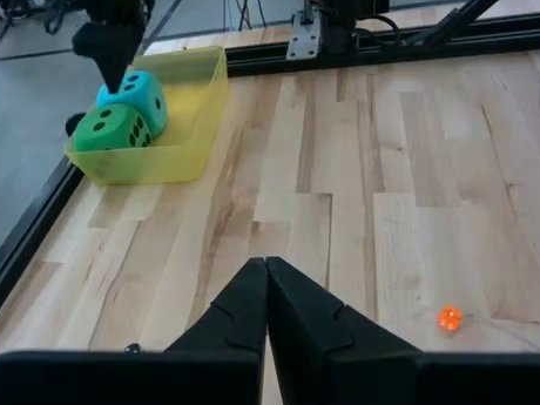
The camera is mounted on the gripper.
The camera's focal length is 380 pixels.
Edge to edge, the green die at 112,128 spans 0.092 m.
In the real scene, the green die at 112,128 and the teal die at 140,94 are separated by 0.077 m, point to point.
